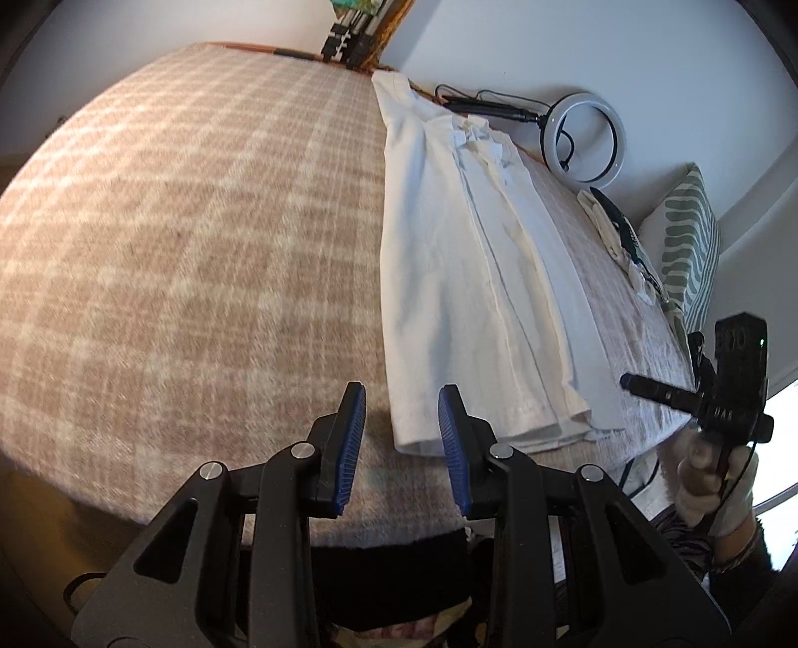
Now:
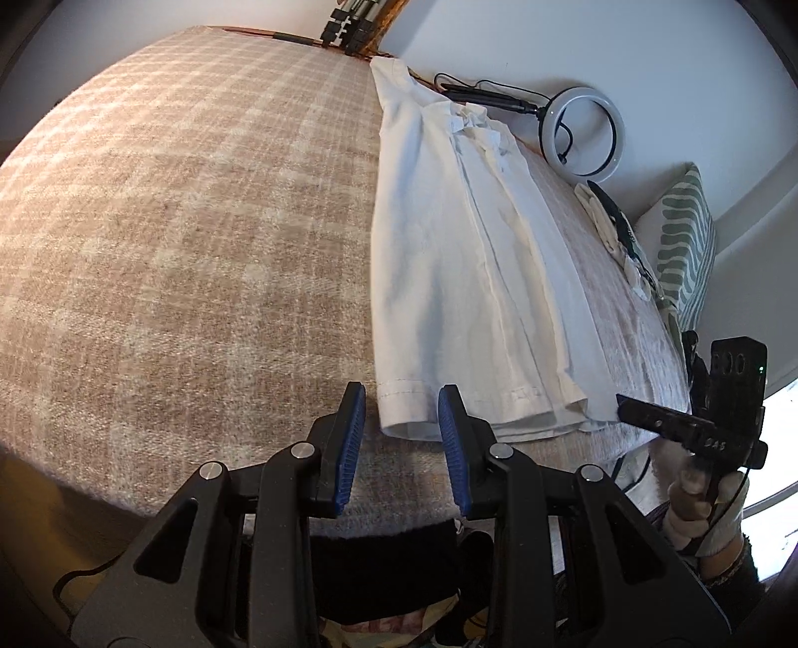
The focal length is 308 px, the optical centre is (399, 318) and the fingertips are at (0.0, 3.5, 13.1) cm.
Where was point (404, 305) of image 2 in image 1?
[414, 327]
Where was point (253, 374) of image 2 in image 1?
[273, 399]
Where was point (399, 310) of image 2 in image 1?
[409, 331]
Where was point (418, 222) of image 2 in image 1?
[424, 242]
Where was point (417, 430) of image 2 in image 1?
[428, 447]
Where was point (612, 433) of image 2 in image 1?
[617, 440]
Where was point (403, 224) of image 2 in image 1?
[410, 244]
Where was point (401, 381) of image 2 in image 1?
[413, 401]
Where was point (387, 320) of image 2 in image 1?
[398, 342]
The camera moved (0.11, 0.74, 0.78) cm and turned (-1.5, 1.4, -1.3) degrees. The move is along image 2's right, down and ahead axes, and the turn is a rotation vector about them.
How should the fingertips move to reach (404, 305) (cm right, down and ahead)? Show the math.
Match in image 1: (414, 327)
Lens distortion: small
Without the rotation = (414, 327) rotated by (1.5, -1.4, 1.3) degrees = (406, 319)
Parallax in y = 319 - 305 = 14 px
Pixels from centre = 319 - 318 = 1 px
Depth = (focal length * move down - pixels from centre * move ahead) / parallax = (308 * 0.74 - 1 * 0.78) / 14 = (227.92 - 0.78) / 14 = 227.14 / 14 = 16.2 cm
Right of the camera = (x - centre x) * depth / focal length = (404 - 399) * 16.2 / 308 = 0.3 cm
Down from the camera = (y - centre y) * depth / focal length = (305 - 318) * 16.2 / 308 = -0.7 cm
From the fingertips = (right, down, depth) - fingertips = (0.3, -0.7, 16.2) - (0.0, 3.5, 13.1) = (0.3, -4.2, 3.1) cm
Between the fingers? no
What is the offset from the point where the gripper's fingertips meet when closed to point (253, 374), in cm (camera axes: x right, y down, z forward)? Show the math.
Match in image 1: (273, 399)
Lens distortion: too large to triangulate
Depth: about 11.4 cm
Right of the camera: about -6.0 cm
Down from the camera: about 2.3 cm
From the fingertips = (right, down, depth) - fingertips = (-6.0, 2.3, 11.4) - (0.0, 3.5, 13.1) = (-6.0, -1.2, -1.7) cm
Between the fingers? no
